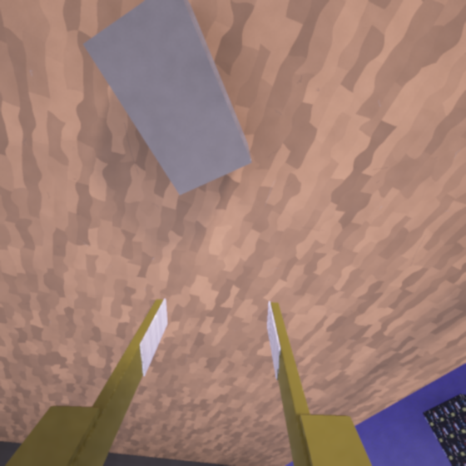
in gripper-cam coordinates, is the block an up move or a down move?
Answer: Up.
Figure out the distance from the fingertips to the spot at pixel (201, 66). Report lengths in cm.
Answer: 14.3 centimeters.
Camera frame question: should the TCP go up or down to point at the spot at pixel (345, 154)?
Answer: Up.
whats the distance to the spot at pixel (42, 260) from the gripper fingers
Report lengths in cm.
Answer: 27.6 centimeters.
